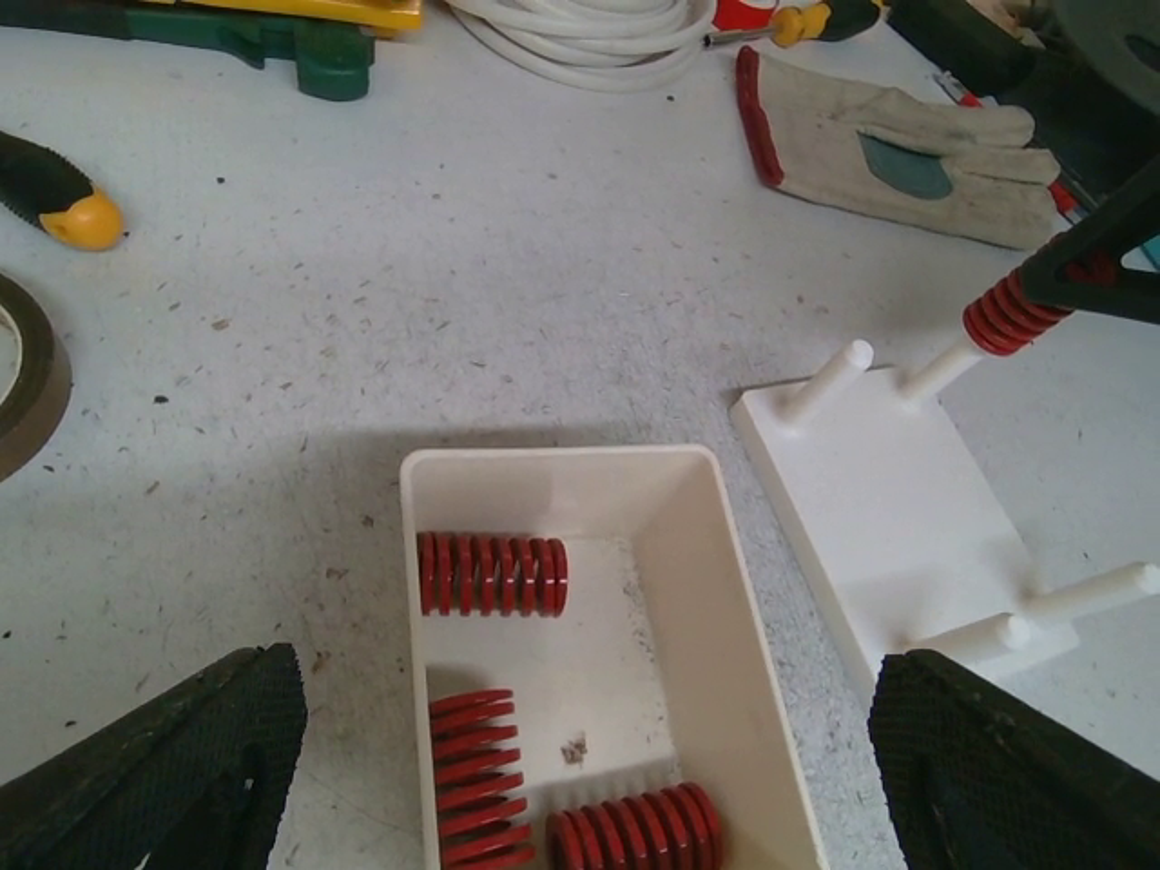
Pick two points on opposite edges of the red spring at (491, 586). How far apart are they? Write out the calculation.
Physical size ≈ 2.7 cm
Endpoints: (490, 613), (493, 537)
Apparent size = √((493 − 490)² + (613 − 537)²) = 76 px
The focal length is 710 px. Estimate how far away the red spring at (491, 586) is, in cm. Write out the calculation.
Distance from the camera = focal length × physical size ÷ apparent size = 710 × 2.7 ÷ 76 = 25.2 cm
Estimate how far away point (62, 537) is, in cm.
24.3
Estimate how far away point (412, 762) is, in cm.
24.1
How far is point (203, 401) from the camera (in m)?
0.281
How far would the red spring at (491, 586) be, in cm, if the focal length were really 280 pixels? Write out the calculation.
Distance from the camera = focal length × physical size ÷ apparent size = 280 × 2.7 ÷ 76 = 9.9 cm
